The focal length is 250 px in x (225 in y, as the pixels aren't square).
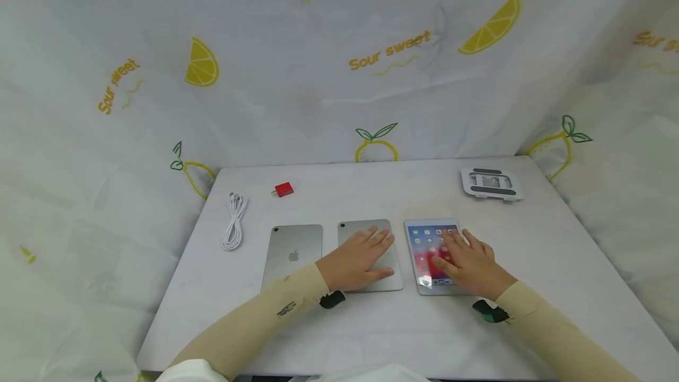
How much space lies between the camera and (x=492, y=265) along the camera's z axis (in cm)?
45.1

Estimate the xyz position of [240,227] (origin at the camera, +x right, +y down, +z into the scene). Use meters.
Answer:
(-0.245, 0.109, 0.662)

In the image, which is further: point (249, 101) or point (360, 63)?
point (249, 101)

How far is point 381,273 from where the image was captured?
44.7 centimetres

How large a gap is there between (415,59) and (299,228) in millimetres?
512

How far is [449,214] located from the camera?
0.64 m

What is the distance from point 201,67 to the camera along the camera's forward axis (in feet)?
1.71

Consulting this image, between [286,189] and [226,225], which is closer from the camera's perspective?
[226,225]

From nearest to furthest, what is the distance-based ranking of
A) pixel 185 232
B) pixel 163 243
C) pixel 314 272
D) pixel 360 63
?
pixel 314 272, pixel 360 63, pixel 163 243, pixel 185 232

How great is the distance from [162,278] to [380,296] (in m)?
0.50

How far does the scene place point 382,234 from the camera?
20.11 inches

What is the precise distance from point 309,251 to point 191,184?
1.350 ft

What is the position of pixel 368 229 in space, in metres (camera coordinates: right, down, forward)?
(0.076, 0.090, 0.522)

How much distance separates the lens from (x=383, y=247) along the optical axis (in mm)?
470

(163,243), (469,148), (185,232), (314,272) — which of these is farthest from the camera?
(469,148)

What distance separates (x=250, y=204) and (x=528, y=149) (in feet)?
2.73

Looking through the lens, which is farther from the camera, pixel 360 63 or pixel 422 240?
pixel 422 240

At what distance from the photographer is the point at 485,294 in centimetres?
43.1

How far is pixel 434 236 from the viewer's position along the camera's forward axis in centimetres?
61.0

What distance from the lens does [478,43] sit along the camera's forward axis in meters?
0.53

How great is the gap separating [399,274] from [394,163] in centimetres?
37.8

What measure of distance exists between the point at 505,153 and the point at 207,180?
3.090 ft

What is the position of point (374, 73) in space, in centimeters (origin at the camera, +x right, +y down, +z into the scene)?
(9.1, -28.4, 53.9)
